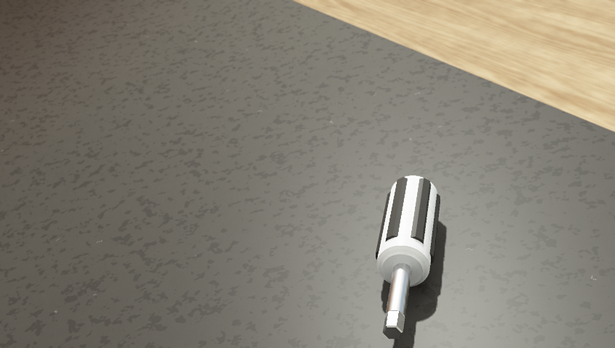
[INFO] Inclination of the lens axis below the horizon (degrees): 30
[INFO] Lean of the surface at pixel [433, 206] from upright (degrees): 24
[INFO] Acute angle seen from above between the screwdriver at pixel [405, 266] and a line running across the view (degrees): 79
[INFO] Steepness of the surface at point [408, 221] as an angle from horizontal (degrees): 11
